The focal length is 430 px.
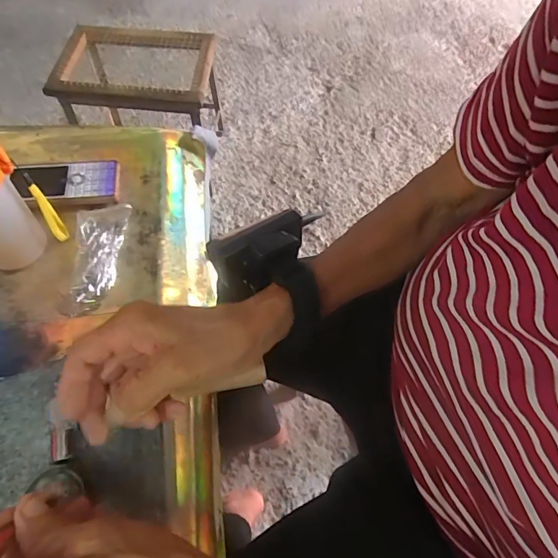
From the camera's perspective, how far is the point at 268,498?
0.830 meters

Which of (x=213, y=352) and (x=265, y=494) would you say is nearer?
(x=213, y=352)

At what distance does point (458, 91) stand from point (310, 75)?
49.5 cm

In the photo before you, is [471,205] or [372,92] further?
[372,92]

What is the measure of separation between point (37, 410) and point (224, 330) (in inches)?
6.61

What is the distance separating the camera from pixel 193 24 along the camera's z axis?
1.600 meters

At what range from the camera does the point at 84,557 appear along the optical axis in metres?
0.195

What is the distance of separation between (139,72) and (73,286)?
128.6cm

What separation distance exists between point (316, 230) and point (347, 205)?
0.388 ft

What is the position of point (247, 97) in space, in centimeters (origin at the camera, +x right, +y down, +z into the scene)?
(-10.5, -59.7, 140.1)

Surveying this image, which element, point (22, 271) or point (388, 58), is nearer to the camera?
point (22, 271)

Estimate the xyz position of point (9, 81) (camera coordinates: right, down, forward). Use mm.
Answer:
(-902, -664, 1422)

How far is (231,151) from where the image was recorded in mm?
1279

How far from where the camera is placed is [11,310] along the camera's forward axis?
0.409 m

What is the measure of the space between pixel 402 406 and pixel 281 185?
96.5 centimetres

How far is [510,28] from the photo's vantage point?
1562 mm

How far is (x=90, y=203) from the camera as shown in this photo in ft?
1.537

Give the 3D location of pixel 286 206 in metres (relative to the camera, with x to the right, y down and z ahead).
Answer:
(0.020, -0.200, 1.184)

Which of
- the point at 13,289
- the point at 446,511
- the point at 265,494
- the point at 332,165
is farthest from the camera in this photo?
the point at 332,165

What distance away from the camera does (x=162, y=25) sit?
5.353 ft

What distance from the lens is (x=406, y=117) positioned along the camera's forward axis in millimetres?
1366

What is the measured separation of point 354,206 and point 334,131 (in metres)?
0.299

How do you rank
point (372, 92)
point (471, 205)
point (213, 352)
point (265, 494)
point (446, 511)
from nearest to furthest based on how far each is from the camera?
1. point (213, 352)
2. point (446, 511)
3. point (471, 205)
4. point (265, 494)
5. point (372, 92)
